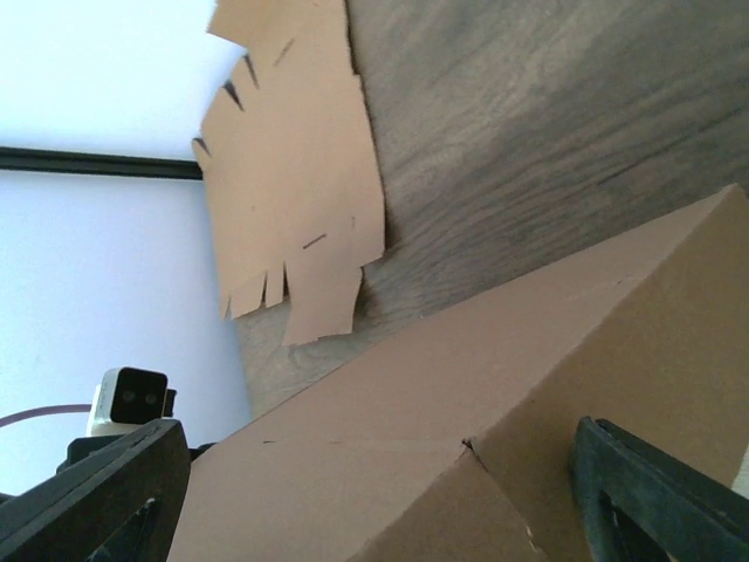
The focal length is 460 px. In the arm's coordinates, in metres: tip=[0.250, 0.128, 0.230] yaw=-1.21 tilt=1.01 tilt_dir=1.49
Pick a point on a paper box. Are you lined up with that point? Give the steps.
Paper box: at (492, 386)
Spot straight below the gripper: (426, 432)
Gap right in the picture ≈ -0.001 m
Gap up in the picture ≈ 0.007 m
Picture right, in the arm's axes = (cos(yaw), sin(yaw)) = (cos(-1.21), sin(-1.21)) = (0.353, -0.936)
Picture up, in the arm's axes = (-sin(yaw), cos(yaw)) = (0.936, 0.353)
Move = gap right × picture right + gap up × picture up = -0.001 × (0.353, -0.936) + 0.007 × (0.936, 0.353) = (0.006, 0.003) m
New position = tip + move = (0.250, 0.128) + (0.006, 0.003) = (0.256, 0.131) m
Distance to move = √(0.006² + 0.003²) = 0.007 m
Lined up (within 0.02 m)? 0.007 < 0.02, so yes
